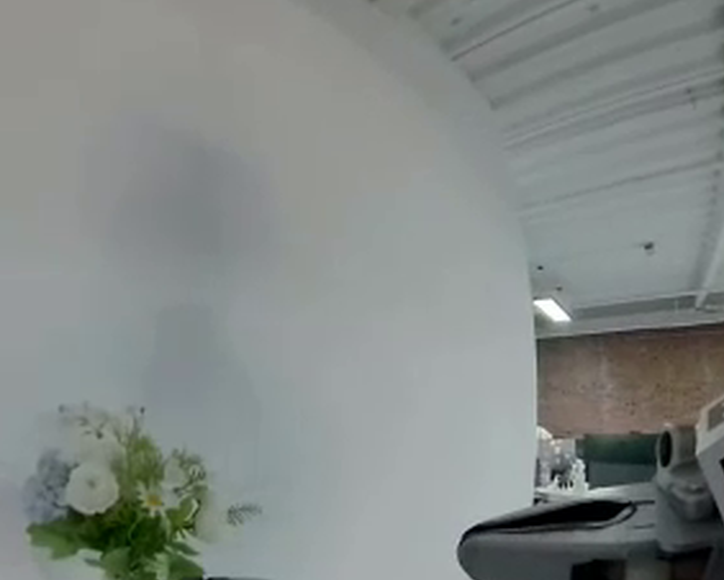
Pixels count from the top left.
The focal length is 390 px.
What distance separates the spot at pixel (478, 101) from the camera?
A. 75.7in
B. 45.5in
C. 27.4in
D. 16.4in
A.
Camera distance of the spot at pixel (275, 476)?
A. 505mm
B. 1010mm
A.
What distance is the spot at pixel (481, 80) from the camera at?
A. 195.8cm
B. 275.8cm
A.
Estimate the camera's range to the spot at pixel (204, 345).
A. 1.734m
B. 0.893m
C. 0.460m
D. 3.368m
C.
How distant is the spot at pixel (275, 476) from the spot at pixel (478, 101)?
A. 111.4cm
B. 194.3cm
B.
